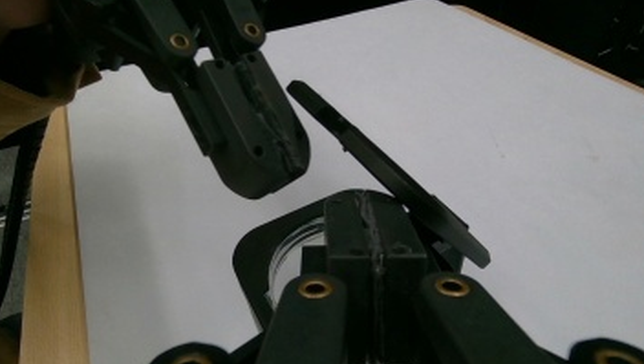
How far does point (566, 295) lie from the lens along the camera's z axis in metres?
0.227

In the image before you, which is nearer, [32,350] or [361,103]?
[32,350]

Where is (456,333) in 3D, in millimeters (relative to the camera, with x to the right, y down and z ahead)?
(19, 22, 56)

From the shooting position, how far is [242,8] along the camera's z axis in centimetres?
13.7

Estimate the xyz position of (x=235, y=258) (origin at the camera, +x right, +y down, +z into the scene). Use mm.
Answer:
(-34, 30, 154)

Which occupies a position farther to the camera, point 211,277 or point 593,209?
point 593,209

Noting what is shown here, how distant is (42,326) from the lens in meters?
0.253

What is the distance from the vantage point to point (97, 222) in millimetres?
289

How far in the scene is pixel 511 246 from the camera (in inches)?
10.04

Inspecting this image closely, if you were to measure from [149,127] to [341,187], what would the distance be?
19.6cm

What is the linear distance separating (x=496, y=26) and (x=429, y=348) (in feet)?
1.743

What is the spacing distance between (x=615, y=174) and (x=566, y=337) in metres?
0.156

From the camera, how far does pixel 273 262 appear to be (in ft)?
0.506

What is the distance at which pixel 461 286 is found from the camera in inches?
2.69

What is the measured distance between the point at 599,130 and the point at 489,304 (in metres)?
0.354

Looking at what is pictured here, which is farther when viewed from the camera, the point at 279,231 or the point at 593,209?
the point at 593,209

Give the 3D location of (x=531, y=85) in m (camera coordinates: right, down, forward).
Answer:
(0.210, -0.097, 0.396)

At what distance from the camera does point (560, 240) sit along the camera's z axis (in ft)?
0.841

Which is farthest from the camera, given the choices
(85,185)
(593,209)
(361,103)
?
(361,103)

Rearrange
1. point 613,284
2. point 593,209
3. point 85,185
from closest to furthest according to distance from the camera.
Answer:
point 613,284
point 593,209
point 85,185

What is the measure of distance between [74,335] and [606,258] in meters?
0.338

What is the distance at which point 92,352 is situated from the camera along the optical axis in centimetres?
21.9

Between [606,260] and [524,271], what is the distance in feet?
0.178
